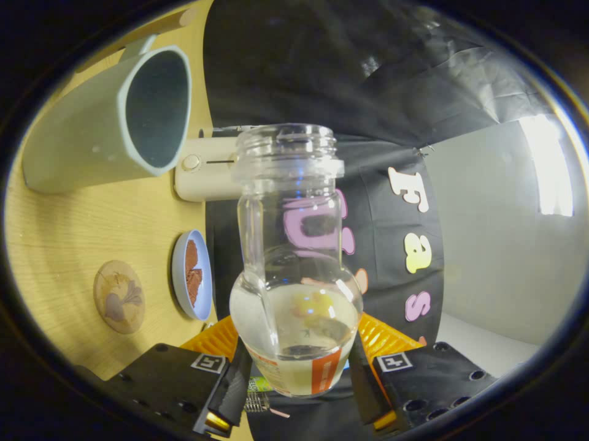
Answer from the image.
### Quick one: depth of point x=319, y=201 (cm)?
7.6 centimetres

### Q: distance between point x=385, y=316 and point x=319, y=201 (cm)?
108.0 centimetres

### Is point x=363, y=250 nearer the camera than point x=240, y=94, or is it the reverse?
point x=240, y=94

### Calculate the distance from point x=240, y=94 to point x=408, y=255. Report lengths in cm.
127.4 centimetres

